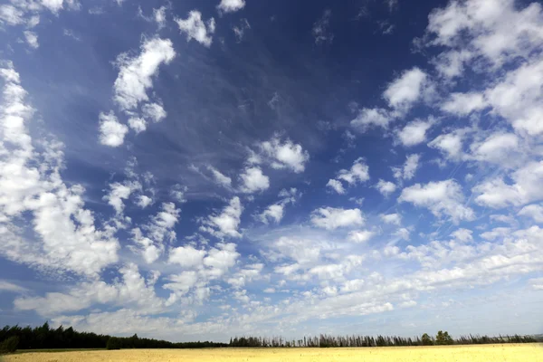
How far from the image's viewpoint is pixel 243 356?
7681 cm

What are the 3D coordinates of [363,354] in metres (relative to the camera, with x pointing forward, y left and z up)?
(74.81, -24.32, -45.88)

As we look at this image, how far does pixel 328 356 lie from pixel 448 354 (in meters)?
27.4

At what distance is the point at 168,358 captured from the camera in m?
70.5

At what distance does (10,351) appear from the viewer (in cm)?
5850

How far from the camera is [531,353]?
5297cm

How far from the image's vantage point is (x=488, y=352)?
6538cm

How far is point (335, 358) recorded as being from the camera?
6200cm

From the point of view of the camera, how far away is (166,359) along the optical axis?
6831cm

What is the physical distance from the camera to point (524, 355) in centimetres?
5116

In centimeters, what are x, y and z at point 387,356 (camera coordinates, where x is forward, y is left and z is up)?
(6506, -2677, -4032)

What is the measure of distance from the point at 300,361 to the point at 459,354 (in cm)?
3772

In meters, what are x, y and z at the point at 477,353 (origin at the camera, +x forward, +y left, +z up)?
(64.56, -47.04, -39.39)

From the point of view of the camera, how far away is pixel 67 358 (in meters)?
58.5
